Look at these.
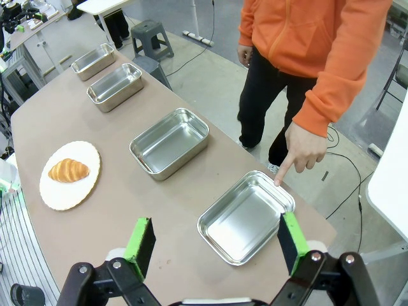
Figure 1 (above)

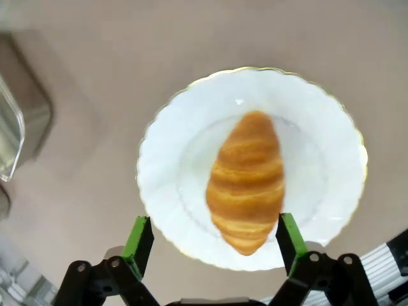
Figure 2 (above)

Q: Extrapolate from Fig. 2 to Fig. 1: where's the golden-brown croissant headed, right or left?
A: left
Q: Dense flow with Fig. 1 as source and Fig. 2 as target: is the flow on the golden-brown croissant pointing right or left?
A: right
